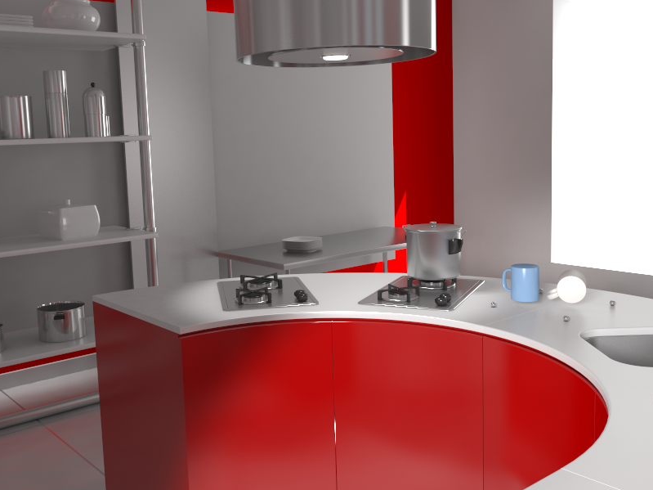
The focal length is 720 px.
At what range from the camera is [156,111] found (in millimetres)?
4251

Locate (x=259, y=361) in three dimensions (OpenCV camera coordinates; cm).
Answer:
(-20, 35, 217)

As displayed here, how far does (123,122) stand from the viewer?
4.12 meters

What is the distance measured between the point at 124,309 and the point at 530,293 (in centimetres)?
125

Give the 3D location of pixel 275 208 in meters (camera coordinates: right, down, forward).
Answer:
(-0.35, -0.25, 4.99)

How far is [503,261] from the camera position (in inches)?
251

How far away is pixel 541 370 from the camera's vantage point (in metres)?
1.81

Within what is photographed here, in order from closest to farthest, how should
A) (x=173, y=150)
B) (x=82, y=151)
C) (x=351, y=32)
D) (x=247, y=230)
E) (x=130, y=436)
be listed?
(x=351, y=32) < (x=130, y=436) < (x=82, y=151) < (x=173, y=150) < (x=247, y=230)

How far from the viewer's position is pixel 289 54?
223 cm

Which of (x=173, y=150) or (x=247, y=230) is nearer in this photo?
(x=173, y=150)

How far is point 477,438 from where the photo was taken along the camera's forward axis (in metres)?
2.04

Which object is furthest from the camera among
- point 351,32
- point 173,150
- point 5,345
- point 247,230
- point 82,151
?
point 247,230

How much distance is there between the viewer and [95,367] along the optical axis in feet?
14.9

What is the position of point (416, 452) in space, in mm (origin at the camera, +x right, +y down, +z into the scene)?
(264, 611, 2170)

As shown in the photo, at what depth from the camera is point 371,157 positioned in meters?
5.55

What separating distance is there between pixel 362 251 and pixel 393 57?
207 centimetres

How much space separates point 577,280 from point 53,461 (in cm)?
240

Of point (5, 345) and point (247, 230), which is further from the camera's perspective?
point (247, 230)

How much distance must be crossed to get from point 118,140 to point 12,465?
1.59m

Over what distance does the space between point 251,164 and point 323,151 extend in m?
0.64

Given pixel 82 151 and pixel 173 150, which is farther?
pixel 173 150

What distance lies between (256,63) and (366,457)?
1355mm

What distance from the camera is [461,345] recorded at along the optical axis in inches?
80.1
